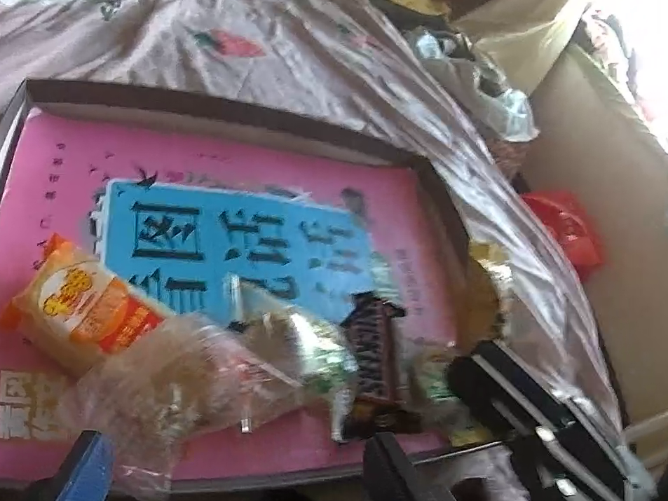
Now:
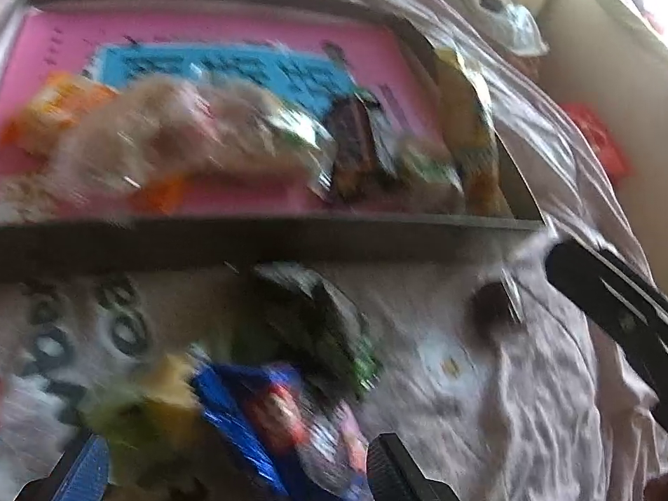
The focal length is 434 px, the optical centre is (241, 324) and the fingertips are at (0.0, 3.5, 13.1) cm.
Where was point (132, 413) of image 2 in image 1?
out of view
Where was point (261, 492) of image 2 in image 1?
out of view
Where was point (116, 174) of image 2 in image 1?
[140, 441]
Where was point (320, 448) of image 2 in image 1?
out of view
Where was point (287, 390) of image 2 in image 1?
out of view
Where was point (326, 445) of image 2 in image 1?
out of view
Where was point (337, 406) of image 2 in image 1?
out of view
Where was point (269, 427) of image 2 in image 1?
out of view
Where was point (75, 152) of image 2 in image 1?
[96, 412]
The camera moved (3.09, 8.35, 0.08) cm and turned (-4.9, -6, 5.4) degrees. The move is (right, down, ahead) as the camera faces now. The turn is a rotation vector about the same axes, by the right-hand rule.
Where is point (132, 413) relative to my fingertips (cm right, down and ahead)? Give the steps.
Match in image 1: out of view, so can't triangulate
Depth by eye ≈ 13.4 cm
Right of the camera = (x - centre x) * depth / focal length = (132 - 241) * 13.4 / 434 = -3.4 cm
Down from the camera = (y - centre y) * depth / focal length = (413 - 324) * 13.4 / 434 = 2.7 cm
From the fingertips = (right, down, depth) - fingertips = (-3.4, 2.7, 13.4) - (0.0, 3.5, 13.1) = (-3.4, -0.8, 0.3) cm
Would closing now pinch that exact spot? maybe
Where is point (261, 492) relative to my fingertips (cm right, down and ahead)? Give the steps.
Match in image 1: out of view, so can't triangulate
Depth by eye ≈ 11.9 cm
Right of the camera ≈ 0.6 cm
Down from the camera ≈ 4.9 cm
From the fingertips = (right, down, depth) - fingertips = (0.6, 4.9, 11.9) - (0.0, 3.5, 13.1) = (0.6, 1.4, -1.2) cm
Would closing now pinch that exact spot? maybe
